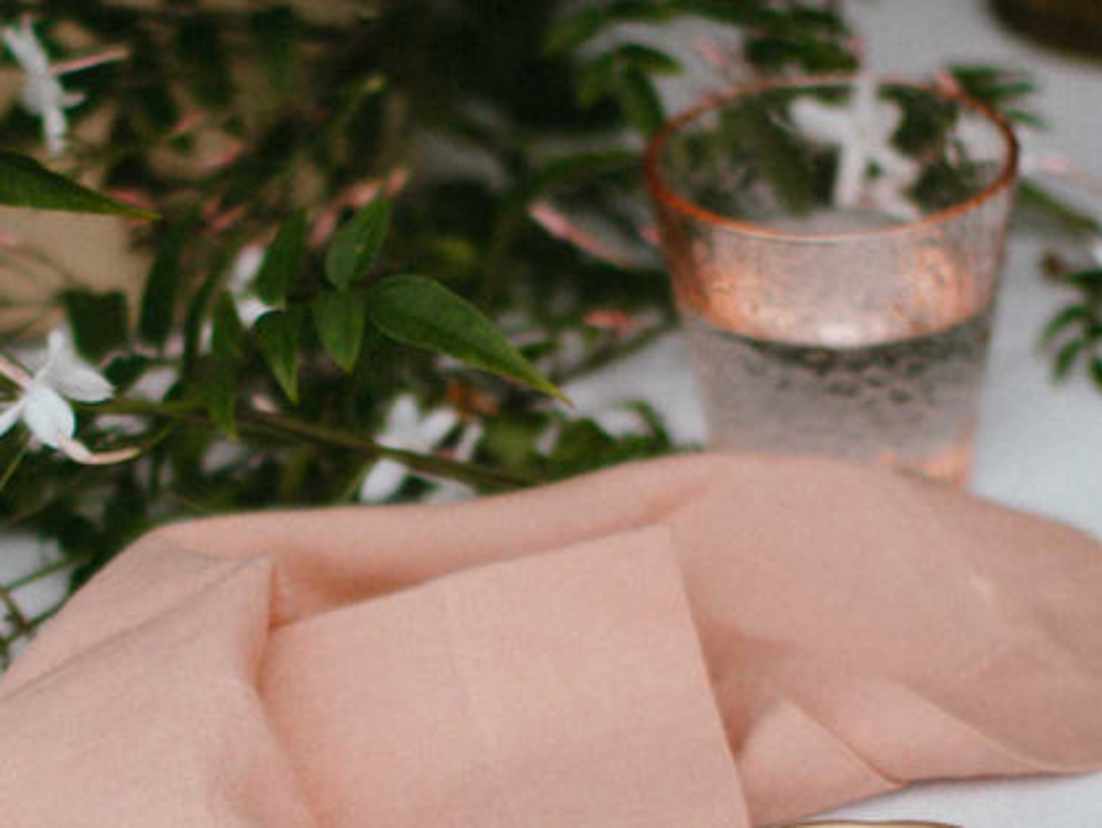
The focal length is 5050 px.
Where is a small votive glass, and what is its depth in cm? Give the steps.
Position in the image: (837, 262)
Edges: (813, 83), (868, 462)
Size in the image = sqrt((868 - 813)^2 + (462 - 83)^2) = 383 px
Physical size: about 9.5 cm
Distance from the camera = focal length * physical size / size in the image = 5050 * 9.5 / 383 = 125.3 cm
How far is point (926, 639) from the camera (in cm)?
116.4
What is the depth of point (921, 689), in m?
1.154
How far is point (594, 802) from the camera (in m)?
1.103
